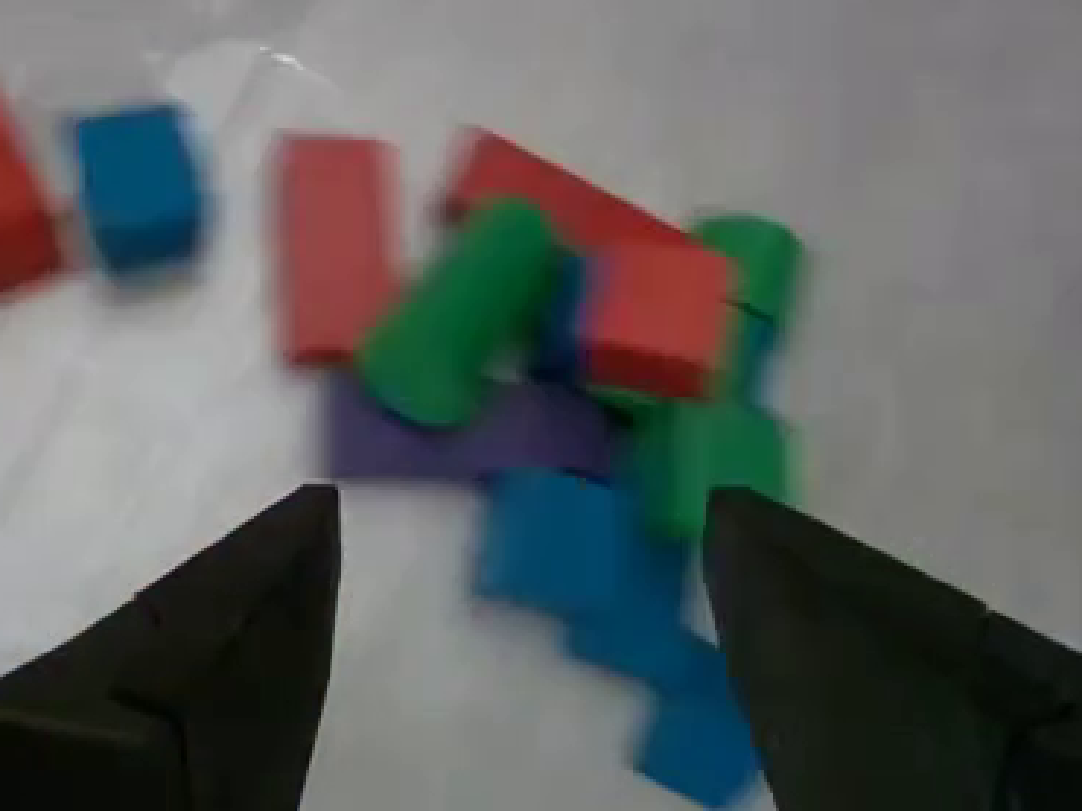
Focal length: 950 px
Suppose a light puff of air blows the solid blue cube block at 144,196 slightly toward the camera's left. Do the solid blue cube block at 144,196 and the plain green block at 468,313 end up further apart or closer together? Further apart.
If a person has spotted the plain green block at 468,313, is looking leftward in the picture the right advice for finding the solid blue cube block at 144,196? Yes.
